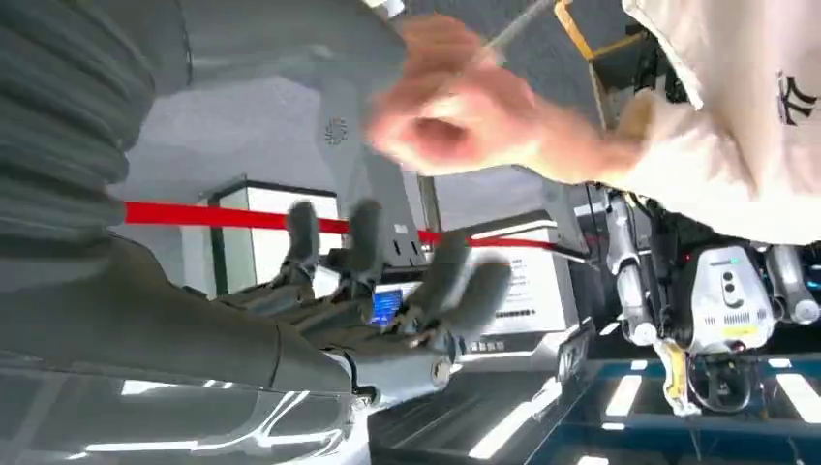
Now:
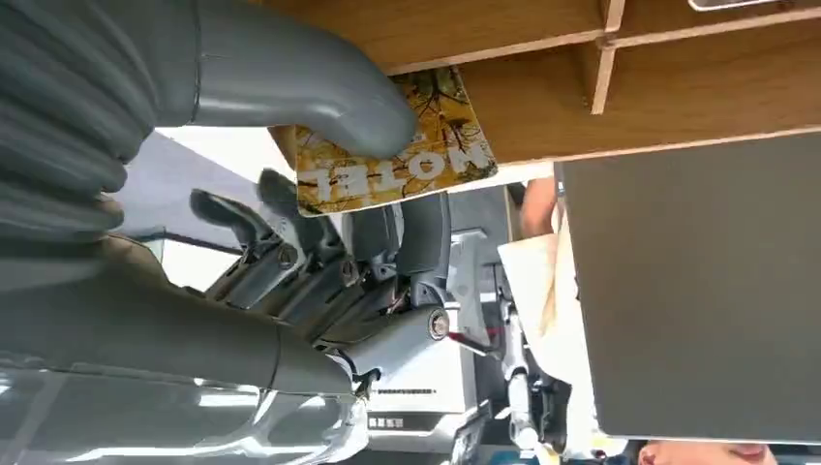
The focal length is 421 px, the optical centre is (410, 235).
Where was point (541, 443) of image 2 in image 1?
[662, 338]
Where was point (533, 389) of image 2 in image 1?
[647, 281]
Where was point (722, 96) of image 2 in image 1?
out of view
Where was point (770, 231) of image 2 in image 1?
out of view
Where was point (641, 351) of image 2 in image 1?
out of view
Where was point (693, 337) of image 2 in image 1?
out of view
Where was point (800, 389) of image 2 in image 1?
out of view
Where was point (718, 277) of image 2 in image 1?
out of view
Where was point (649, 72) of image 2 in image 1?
out of view
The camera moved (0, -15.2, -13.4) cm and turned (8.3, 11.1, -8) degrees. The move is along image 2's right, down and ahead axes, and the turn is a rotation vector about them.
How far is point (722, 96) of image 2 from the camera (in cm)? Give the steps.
Same point in image 1: out of view, so can't triangulate
Estimated depth ≈ 12.6 cm
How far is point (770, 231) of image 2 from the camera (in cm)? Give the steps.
Same point in image 1: out of view, so can't triangulate
Estimated depth ≈ 23.0 cm
